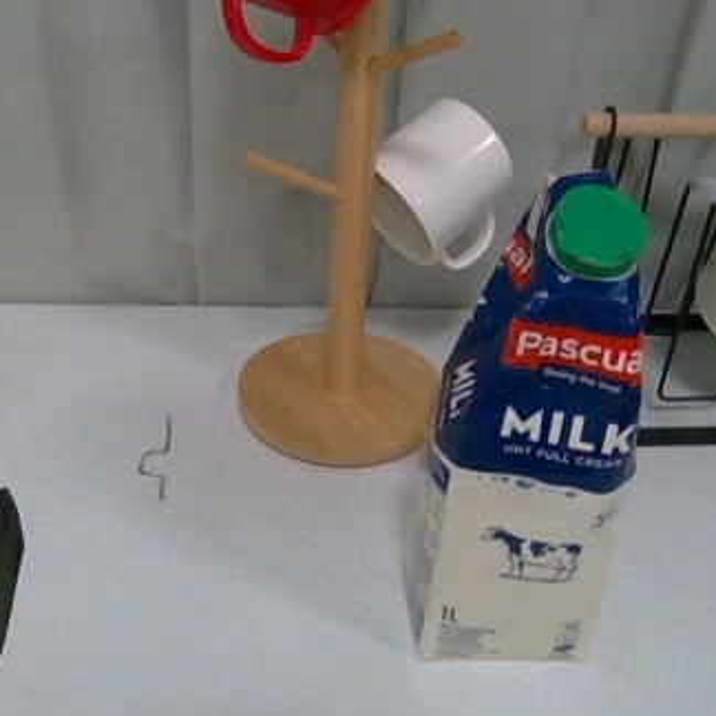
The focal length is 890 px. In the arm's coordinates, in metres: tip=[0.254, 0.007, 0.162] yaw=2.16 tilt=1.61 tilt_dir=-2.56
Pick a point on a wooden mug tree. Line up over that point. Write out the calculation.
Wooden mug tree: at (334, 398)
Going straight down, the gripper lands: below the picture
Gap right in the picture ≈ 0.033 m
Gap up in the picture ≈ 0.363 m
Picture right, in the arm's axes = (cos(yaw), sin(yaw)) = (cos(2.16), sin(2.16)) = (-0.556, 0.831)
Picture up, in the arm's axes = (-sin(yaw), cos(yaw)) = (-0.831, -0.556)
Move = gap right × picture right + gap up × picture up = 0.033 × (-0.556, 0.831) + 0.363 × (-0.831, -0.556) = (-0.320, -0.174) m
New position = tip + move = (0.254, 0.007) + (-0.320, -0.174) = (-0.066, -0.167) m
Distance to move = √((-0.320)² + (-0.174)²) = 0.364 m
Lined up before the move (within 0.02 m)? 0.364 ≥ 0.02, so no
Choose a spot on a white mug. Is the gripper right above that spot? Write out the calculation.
White mug: at (443, 166)
Going straight down, the gripper lands: below the picture
Gap right in the picture ≈ 0.082 m
Gap up in the picture ≈ 0.372 m
Picture right, in the arm's axes = (cos(yaw), sin(yaw)) = (cos(2.16), sin(2.16)) = (-0.556, 0.831)
Picture up, in the arm's axes = (-sin(yaw), cos(yaw)) = (-0.831, -0.556)
Move = gap right × picture right + gap up × picture up = 0.082 × (-0.556, 0.831) + 0.372 × (-0.831, -0.556) = (-0.355, -0.139) m
New position = tip + move = (0.254, 0.007) + (-0.355, -0.139) = (-0.101, -0.132) m
Distance to move = √((-0.355)² + (-0.139)²) = 0.381 m
Lined up (within 0.02 m)? 0.381 ≥ 0.02, so no
